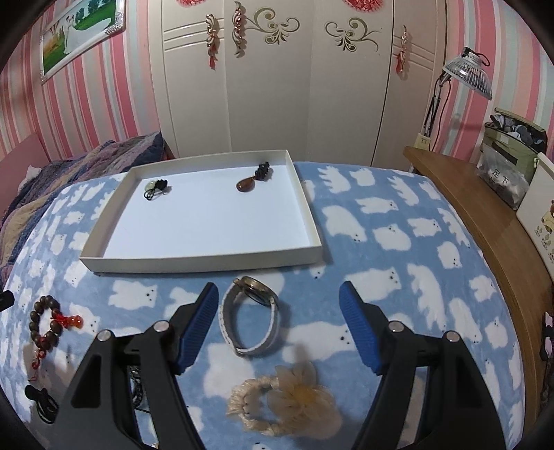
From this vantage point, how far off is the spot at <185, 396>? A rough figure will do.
0.14 meters
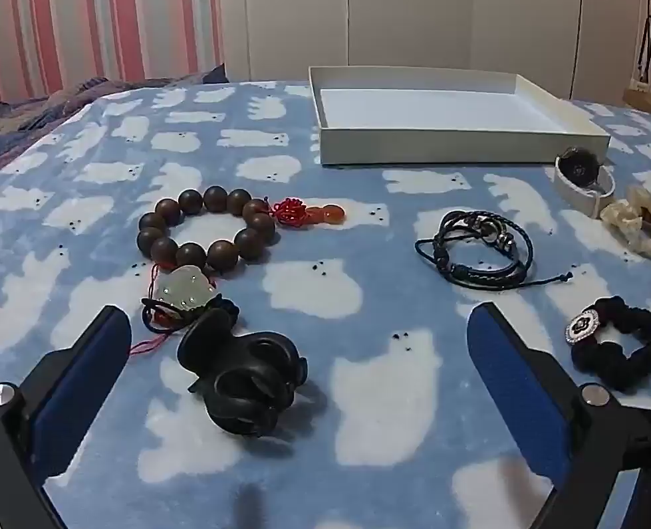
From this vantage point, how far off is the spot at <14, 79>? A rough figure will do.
1.66 meters
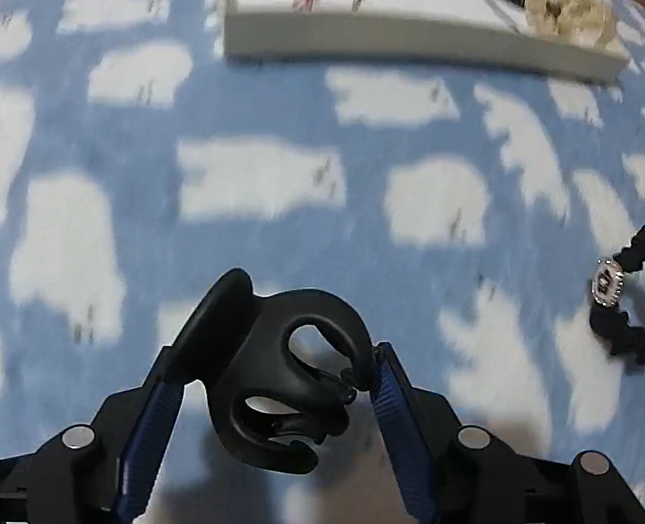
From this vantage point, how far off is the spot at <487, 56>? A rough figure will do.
0.24 meters
